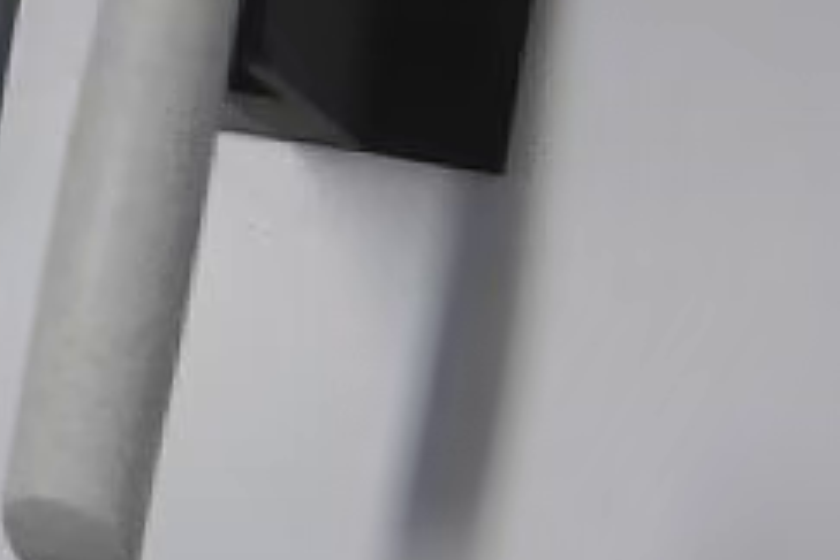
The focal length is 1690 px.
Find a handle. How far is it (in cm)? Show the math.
Position in the image: (143, 136)
Endpoints: (82, 102), (214, 126)
Apparent size = √((214 - 82)² + (126 - 102)²) = 134 px
Real size ≈ 1.8 cm
Depth = focal length × real size / apparent size = 1690 × 1.8 / 134 = 22.7 cm
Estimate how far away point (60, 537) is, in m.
0.224
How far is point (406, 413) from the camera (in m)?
0.362
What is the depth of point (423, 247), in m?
0.361
